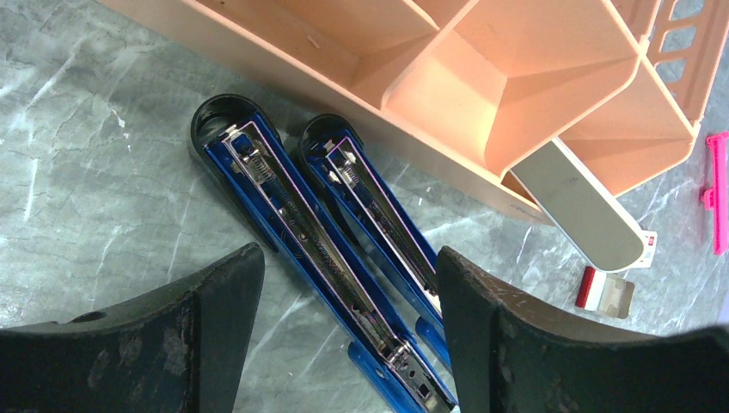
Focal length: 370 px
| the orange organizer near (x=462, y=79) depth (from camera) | 182 millimetres. |
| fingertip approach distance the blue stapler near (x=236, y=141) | 23 millimetres. |
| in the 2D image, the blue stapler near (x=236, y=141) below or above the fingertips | Above. |
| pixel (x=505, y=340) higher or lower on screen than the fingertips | Lower. |
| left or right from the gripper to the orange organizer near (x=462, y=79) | Right. |
